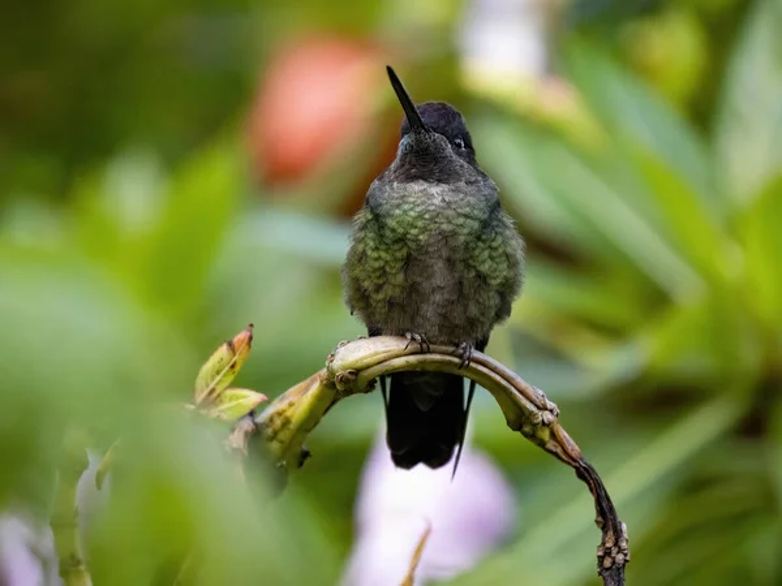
Question: Which of the two, the spot at (338, 378) or the spot at (442, 119), is further from the camera?
[A] the spot at (442, 119)
[B] the spot at (338, 378)
Answer: A

Question: Depth to the hummingbird @ (432, 274), please.
[A] 48.5 cm
[B] 105.0 cm
Answer: A

Question: What distance separates the spot at (420, 452) from the camera?
[A] 85.0 cm
[B] 46.4 cm
Answer: B

